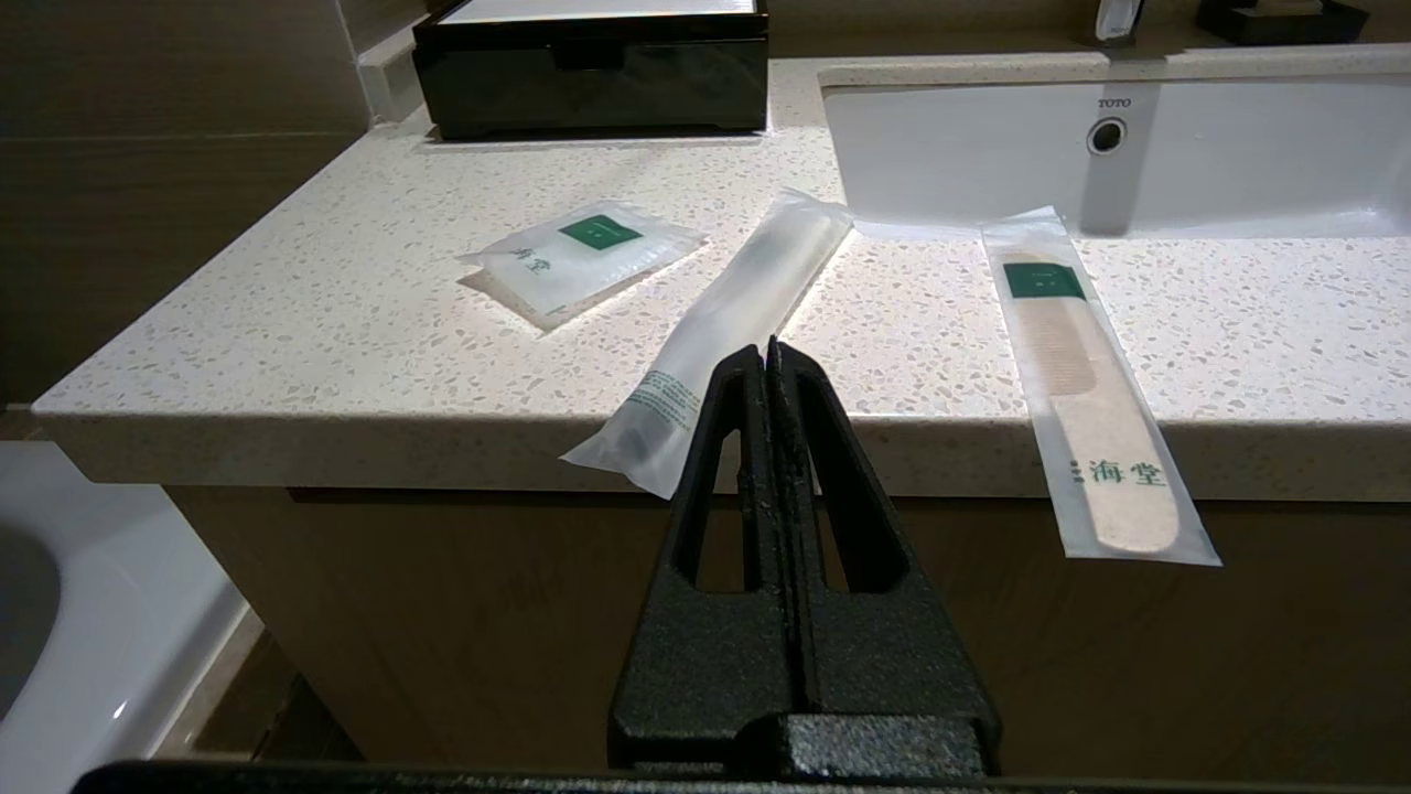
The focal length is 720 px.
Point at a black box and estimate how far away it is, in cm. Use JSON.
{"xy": [624, 75], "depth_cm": 43.5}
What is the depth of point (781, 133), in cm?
46.1
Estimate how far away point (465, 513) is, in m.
0.300
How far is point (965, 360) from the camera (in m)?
0.265
